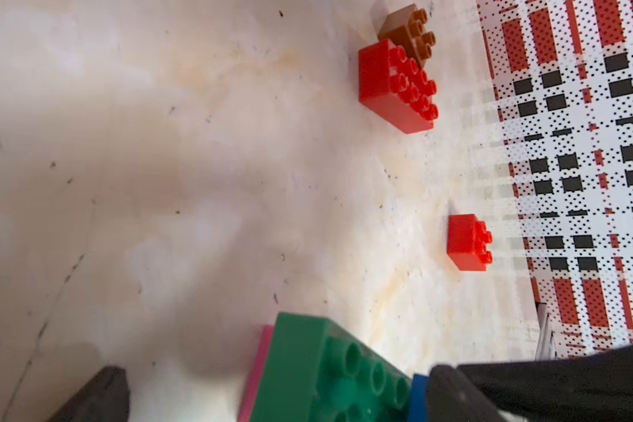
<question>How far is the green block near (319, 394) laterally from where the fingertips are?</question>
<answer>right: 1.2 centimeters</answer>
